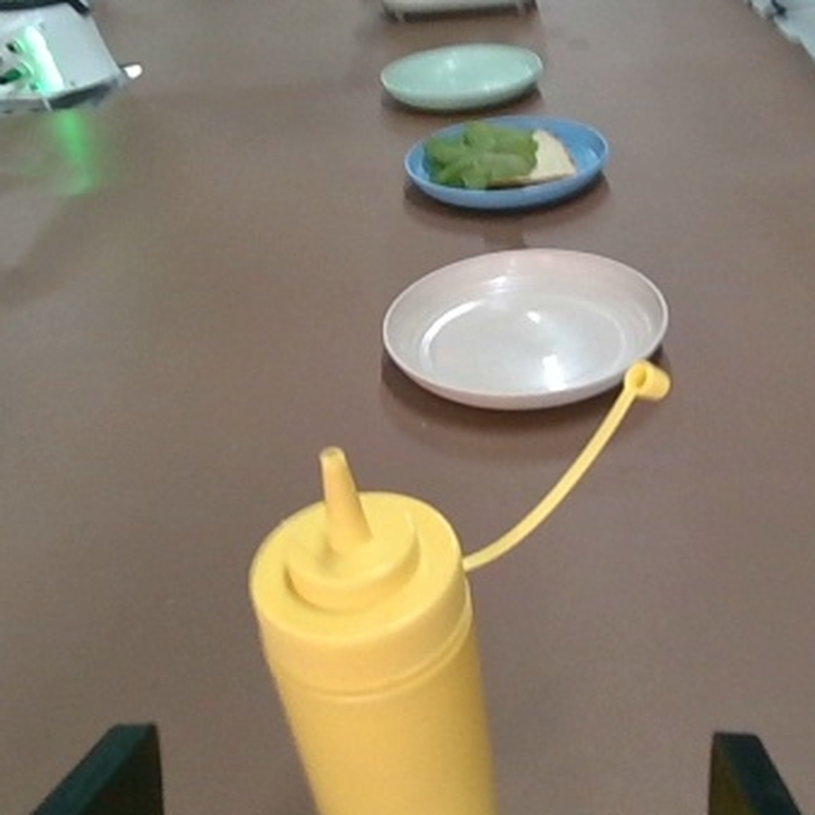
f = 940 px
The yellow plastic squeeze bottle sits 0.09 m from the gripper's fingertips.
